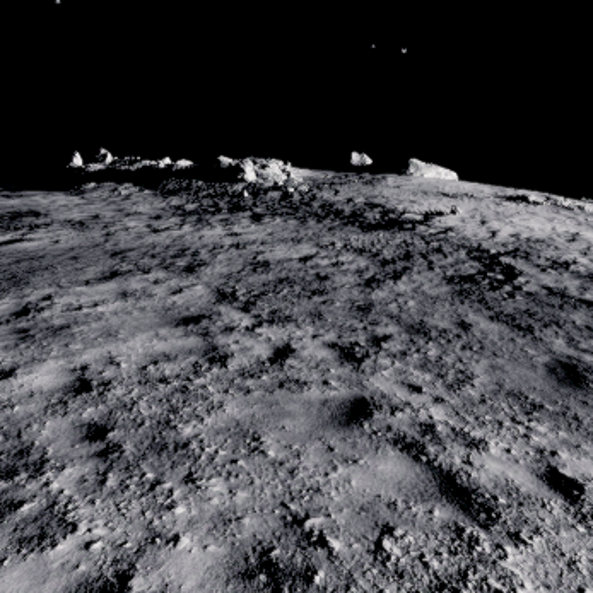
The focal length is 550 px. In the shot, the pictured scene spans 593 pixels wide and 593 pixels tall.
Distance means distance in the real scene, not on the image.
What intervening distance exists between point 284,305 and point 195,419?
6.14m

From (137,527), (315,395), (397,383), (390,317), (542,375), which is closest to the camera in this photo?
(137,527)

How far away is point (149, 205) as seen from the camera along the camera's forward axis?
31710 millimetres

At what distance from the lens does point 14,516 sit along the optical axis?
143 inches

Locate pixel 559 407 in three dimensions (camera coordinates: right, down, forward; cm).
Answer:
(314, 128, 761)

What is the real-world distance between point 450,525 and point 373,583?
103cm

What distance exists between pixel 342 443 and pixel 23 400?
10.8ft

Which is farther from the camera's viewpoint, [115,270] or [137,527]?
[115,270]

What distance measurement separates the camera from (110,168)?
196 ft

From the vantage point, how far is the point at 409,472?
5.06m

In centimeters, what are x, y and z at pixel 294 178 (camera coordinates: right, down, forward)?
(-33, -1026, 4651)

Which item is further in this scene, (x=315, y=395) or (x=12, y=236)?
(x=12, y=236)

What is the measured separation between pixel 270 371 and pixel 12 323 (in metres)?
4.54

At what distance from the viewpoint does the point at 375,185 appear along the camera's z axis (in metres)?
45.0

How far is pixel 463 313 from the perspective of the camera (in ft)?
39.4

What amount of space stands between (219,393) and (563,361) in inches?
227

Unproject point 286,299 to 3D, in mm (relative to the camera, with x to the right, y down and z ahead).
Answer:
(-296, 13, 12062)

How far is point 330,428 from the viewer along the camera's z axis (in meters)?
5.82

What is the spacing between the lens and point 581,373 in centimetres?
896

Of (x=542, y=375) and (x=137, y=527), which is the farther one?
(x=542, y=375)

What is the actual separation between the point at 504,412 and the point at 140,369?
4424mm

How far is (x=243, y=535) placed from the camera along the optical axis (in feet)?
12.5

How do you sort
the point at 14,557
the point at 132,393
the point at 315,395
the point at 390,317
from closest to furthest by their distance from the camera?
the point at 14,557 → the point at 132,393 → the point at 315,395 → the point at 390,317
